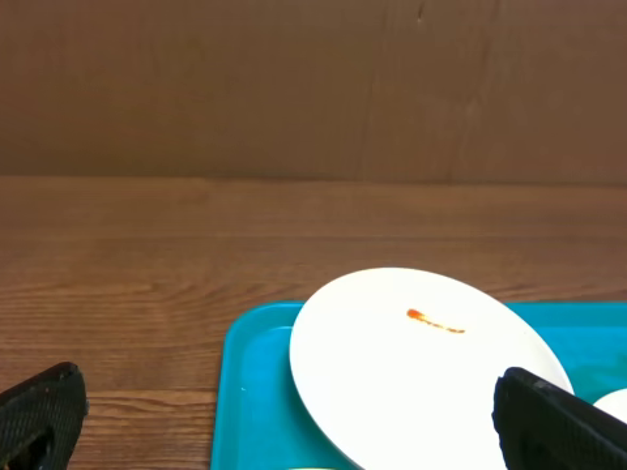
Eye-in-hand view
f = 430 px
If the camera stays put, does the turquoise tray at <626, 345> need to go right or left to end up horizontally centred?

Left

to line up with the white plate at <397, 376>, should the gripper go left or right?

Right

